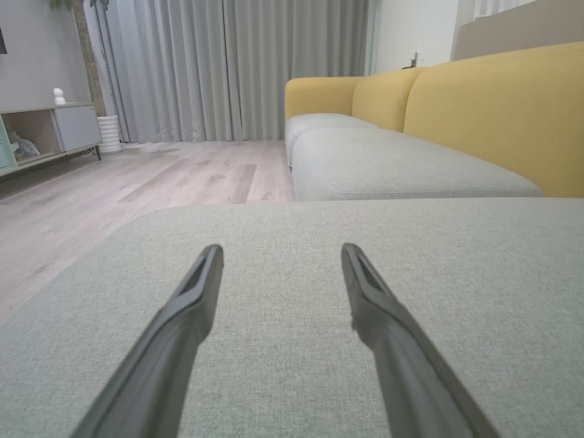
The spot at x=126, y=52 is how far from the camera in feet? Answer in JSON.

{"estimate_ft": 10.7}

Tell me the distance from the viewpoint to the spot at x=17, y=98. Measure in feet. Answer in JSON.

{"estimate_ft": 6.8}

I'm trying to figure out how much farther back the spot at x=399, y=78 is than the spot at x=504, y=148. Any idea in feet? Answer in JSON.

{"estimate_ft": 2.7}

